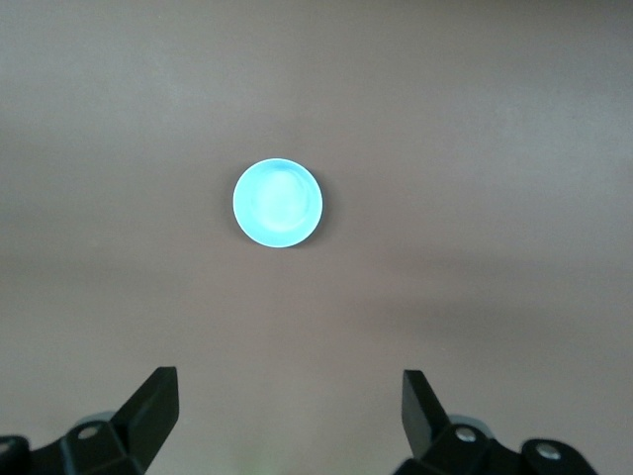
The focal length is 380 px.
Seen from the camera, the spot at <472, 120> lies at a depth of 527 millimetres.
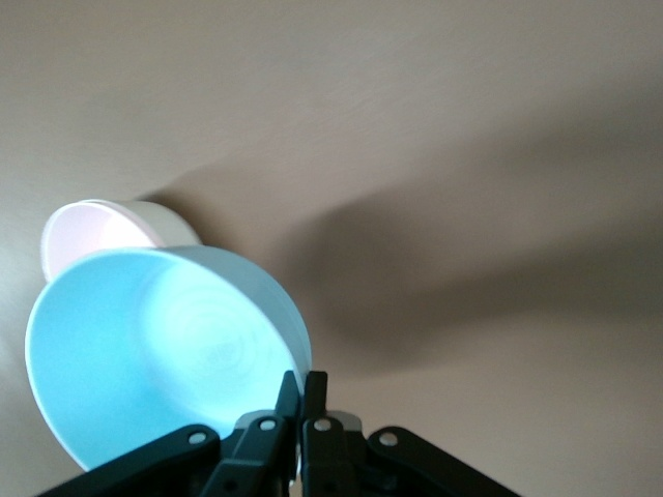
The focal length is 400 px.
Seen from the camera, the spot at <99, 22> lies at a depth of 270 millimetres.
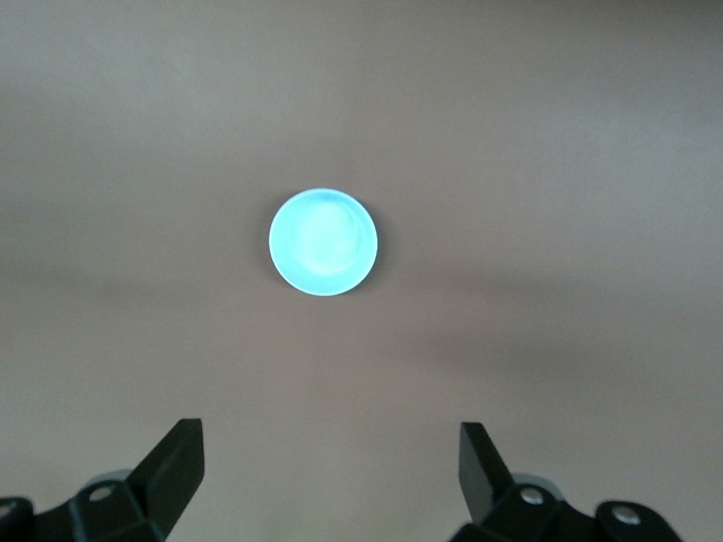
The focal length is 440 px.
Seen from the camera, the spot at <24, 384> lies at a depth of 571 millimetres.
